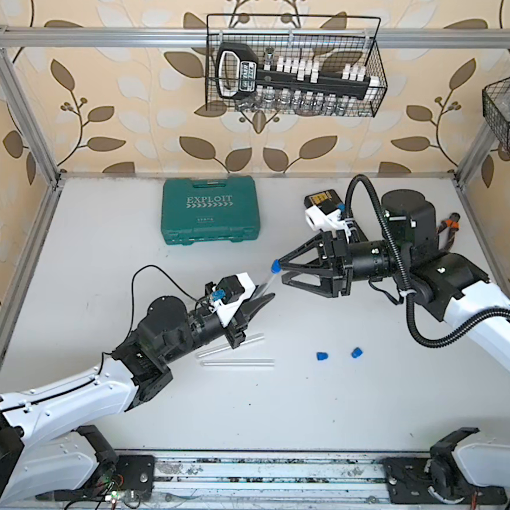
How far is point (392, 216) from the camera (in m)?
0.58
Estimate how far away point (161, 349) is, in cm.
61.6
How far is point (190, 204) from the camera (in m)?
1.10
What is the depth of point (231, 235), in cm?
105.7
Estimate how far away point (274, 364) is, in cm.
88.9
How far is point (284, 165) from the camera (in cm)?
124.2
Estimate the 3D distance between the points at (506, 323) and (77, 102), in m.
1.01
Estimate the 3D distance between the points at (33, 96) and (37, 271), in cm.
43.6
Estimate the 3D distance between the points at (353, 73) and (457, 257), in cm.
42.2
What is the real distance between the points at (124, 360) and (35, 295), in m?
0.49
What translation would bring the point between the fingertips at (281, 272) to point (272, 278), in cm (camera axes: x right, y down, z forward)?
-1.2, 1.1, 0.9
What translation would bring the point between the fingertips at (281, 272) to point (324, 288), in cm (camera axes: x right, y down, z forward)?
6.8, 2.5, 0.1
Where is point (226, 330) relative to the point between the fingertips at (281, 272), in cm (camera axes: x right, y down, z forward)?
-8.5, 9.3, 1.7
